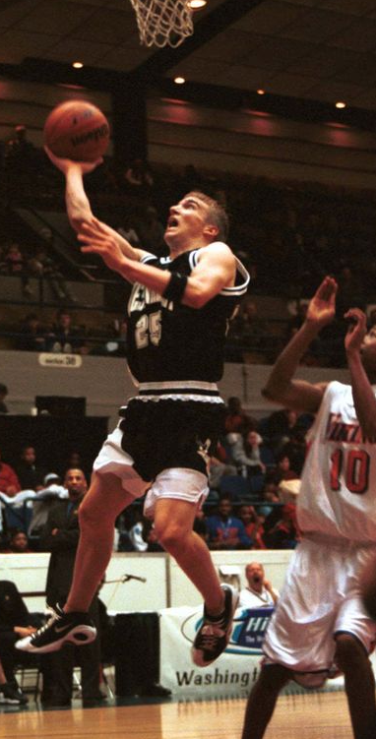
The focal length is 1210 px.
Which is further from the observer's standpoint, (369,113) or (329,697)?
(369,113)

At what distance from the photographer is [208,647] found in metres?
5.77

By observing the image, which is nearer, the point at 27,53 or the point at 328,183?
the point at 27,53

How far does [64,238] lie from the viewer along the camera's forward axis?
22661 mm

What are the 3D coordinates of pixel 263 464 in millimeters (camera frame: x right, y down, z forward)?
(1179, 1495, 18935)

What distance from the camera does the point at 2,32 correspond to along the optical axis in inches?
822

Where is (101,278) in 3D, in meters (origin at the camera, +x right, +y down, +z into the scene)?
(-1.60, -1.68, 22.42)

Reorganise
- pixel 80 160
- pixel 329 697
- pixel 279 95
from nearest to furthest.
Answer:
pixel 80 160 < pixel 329 697 < pixel 279 95

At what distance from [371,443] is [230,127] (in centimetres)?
2115

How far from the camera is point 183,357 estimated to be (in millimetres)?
5485

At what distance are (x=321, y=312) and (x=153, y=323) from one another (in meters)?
0.77

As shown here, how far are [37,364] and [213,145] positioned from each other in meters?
8.49

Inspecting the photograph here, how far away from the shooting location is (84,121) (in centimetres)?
537

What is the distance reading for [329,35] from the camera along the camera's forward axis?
2160 cm

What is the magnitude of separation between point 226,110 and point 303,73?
263cm

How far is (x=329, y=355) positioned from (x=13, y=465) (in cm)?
771

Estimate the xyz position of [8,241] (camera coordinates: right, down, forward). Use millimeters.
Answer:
(-3242, -2309, 21831)

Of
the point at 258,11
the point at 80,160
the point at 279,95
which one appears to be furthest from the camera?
the point at 279,95

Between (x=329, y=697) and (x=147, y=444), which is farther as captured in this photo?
(x=329, y=697)

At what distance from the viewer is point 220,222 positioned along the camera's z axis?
581 cm

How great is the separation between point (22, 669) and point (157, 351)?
7933 mm

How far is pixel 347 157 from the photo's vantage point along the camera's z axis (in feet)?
89.9

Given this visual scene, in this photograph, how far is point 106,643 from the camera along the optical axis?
40.5ft
